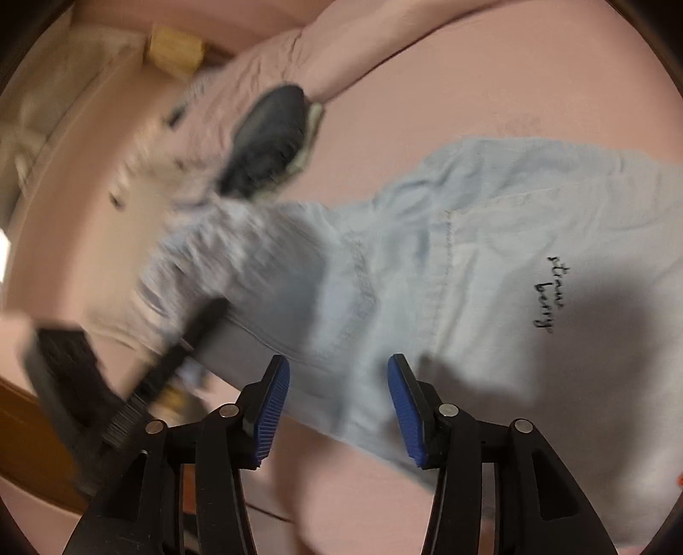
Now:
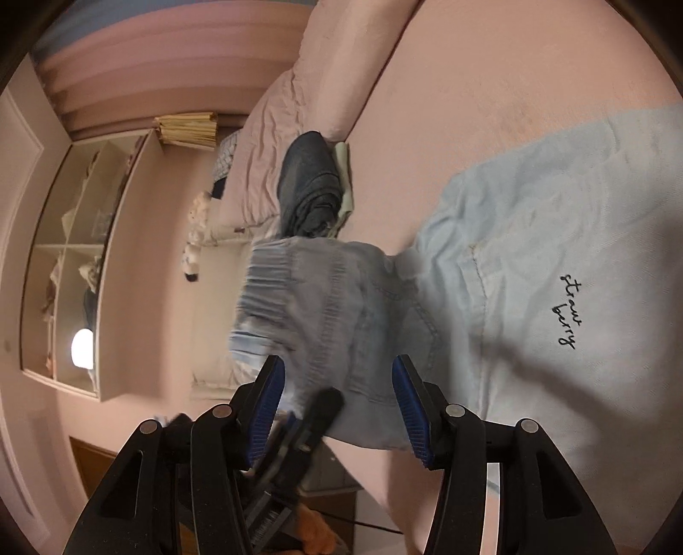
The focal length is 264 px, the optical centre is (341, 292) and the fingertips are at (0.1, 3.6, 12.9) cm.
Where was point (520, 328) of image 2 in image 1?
[489, 302]
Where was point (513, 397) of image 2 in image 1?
[469, 375]
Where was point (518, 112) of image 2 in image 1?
[529, 120]
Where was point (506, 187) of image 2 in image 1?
[500, 169]
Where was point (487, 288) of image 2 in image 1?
[454, 257]
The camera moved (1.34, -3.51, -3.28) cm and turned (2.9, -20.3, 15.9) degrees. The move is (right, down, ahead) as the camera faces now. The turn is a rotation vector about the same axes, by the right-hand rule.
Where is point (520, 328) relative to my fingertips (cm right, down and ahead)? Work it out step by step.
Same point in image 1: (489, 302)
Lens distortion: too large to triangulate
Depth by eye ≈ 11.9 cm
Right of the camera ≈ 9.7 cm
Down from the camera ≈ 1.9 cm
From the fingertips = (right, down, depth) − fingertips = (9.7, 1.9, 11.9) − (0.1, 3.6, 12.9) = (9.6, -1.7, -1.0) cm
Between the fingers? no
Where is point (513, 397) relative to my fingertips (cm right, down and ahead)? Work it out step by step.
Same point in image 1: (469, 375)
Lens distortion: too large to triangulate
Depth by eye ≈ 11.4 cm
Right of the camera ≈ 9.5 cm
Down from the camera ≈ 5.8 cm
From the fingertips = (right, down, depth) − fingertips = (9.5, 5.8, 11.4) − (0.1, 3.6, 12.9) = (9.4, 2.2, -1.5) cm
Between the fingers? no
